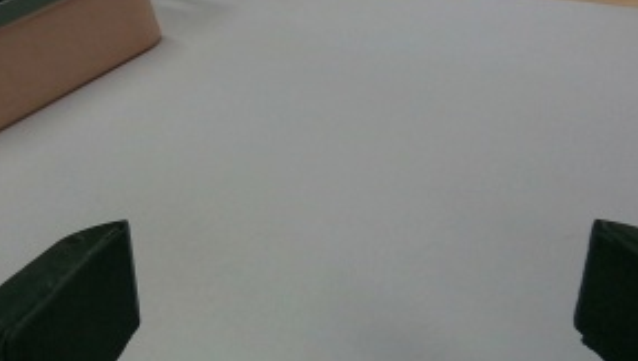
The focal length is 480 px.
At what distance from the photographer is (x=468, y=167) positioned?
25.4cm

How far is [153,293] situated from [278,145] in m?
0.120

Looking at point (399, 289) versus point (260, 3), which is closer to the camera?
point (399, 289)

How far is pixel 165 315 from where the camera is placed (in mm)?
218

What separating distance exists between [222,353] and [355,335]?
5.6 cm

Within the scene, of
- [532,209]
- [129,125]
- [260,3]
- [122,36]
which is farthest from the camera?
[260,3]

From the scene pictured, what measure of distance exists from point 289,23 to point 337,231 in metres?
0.277

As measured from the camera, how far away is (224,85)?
15.09 inches

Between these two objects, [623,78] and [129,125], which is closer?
[623,78]

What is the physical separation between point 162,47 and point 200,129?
17.5cm

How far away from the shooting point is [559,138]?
25.7 centimetres

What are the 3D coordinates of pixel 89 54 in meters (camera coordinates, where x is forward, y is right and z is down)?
(0.426, -0.202, -0.111)

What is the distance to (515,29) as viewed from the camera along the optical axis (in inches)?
14.00

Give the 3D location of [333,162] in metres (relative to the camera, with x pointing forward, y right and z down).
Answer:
(0.281, 0.008, -0.010)

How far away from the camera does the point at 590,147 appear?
9.75 inches

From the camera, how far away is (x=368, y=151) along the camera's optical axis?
0.923 ft

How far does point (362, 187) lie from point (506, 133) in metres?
0.086

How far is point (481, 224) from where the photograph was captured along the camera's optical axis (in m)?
0.223

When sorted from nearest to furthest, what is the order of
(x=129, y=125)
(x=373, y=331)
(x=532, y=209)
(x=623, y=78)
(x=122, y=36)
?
(x=373, y=331)
(x=532, y=209)
(x=623, y=78)
(x=129, y=125)
(x=122, y=36)

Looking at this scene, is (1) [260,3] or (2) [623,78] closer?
(2) [623,78]

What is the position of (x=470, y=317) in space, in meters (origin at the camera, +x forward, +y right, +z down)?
(0.188, 0.060, 0.054)

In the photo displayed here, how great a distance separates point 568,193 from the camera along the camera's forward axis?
0.744 ft

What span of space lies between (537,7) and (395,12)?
0.111 m
